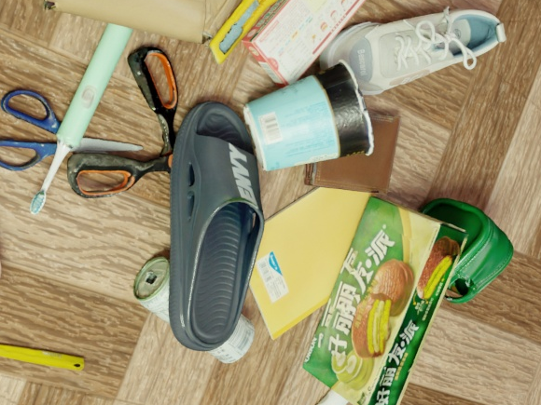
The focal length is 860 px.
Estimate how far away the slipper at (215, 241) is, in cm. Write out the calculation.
Opposite edges: (216, 101), (212, 350)
Real span parallel to the image plane ~ 26.4 cm
Span in pixels = sqrt((216 - 212)**2 + (350 - 101)**2) = 249 px
Distance from the camera = focal length * real span / span in pixels = 860 * 26.4 / 249 = 91.2 cm
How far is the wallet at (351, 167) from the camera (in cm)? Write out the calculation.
Opposite edges: (305, 166), (392, 166)
Real span parallel to the image plane ~ 10.5 cm
Span in pixels = 392 - 305 = 87 px
Distance from the camera = focal length * real span / span in pixels = 860 * 10.5 / 87 = 103.8 cm
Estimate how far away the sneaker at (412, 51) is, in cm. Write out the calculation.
Opposite edges: (322, 67), (499, 19)
Real span parallel to the image plane ~ 21.9 cm
Span in pixels = sqrt((499 - 322)**2 + (67 - 19)**2) = 183 px
Distance from the camera = focal length * real span / span in pixels = 860 * 21.9 / 183 = 102.9 cm
